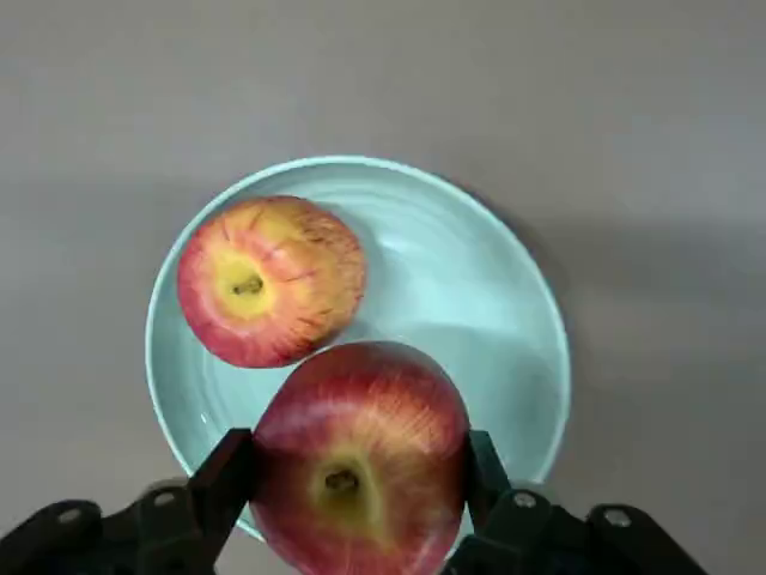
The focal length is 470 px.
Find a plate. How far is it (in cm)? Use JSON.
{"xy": [459, 292], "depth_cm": 21.3}
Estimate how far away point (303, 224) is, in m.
0.171
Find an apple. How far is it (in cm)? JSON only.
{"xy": [272, 272], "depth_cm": 16.7}
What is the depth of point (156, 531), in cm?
8.9
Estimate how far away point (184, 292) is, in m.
0.177
